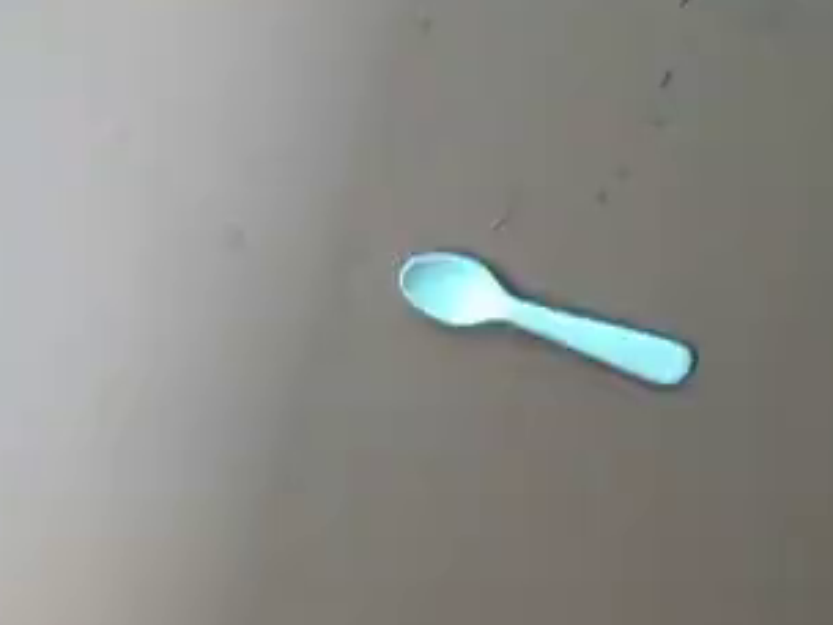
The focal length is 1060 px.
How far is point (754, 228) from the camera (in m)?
0.520
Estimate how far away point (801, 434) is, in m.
0.553
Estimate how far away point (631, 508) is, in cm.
57.0
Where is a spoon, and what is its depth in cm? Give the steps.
Pixel: (546, 322)
Opposite edges: (397, 270), (694, 368)
Apparent size = sqrt((694 - 397)**2 + (368 - 270)**2) = 313 px
True size ~ 16.1 cm
Distance from the camera = focal length * true size / apparent size = 1060 * 16.1 / 313 = 54.5 cm
